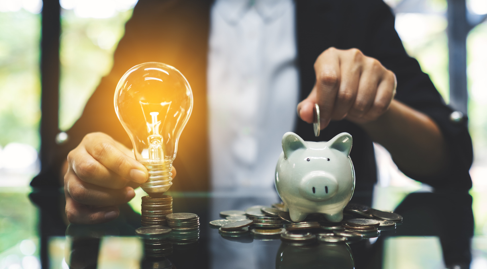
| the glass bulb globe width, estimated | 5.6 centimeters |
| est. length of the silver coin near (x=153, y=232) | 2.3 centimeters |
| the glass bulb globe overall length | 10.3 centimeters |
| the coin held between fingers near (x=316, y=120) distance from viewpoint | 29.1 centimeters |
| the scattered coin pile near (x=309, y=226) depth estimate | 22.3 centimeters |
